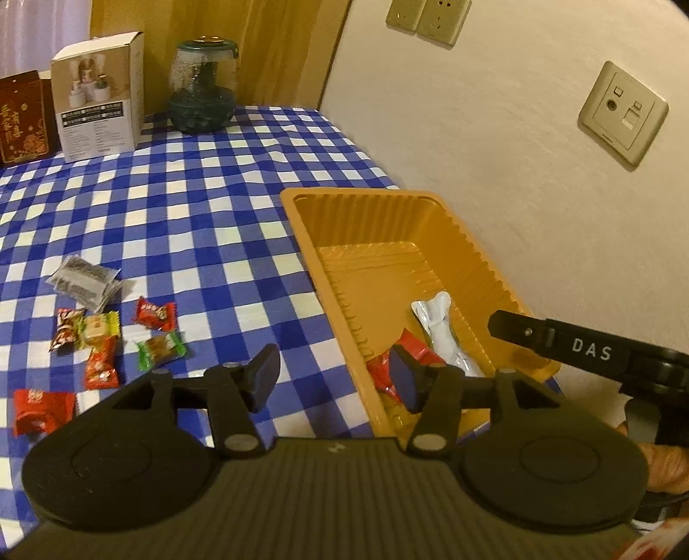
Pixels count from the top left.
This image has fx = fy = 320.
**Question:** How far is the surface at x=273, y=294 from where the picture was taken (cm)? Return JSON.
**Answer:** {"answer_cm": 31.8}

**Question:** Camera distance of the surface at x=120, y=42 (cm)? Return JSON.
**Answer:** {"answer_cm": 29.6}

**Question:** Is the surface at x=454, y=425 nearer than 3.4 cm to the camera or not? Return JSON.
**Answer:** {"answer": false}

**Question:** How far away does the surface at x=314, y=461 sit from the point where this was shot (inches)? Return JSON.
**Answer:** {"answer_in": 2.2}

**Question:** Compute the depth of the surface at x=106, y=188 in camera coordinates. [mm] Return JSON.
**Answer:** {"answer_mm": 354}

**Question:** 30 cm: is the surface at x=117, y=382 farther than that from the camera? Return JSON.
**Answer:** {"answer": false}

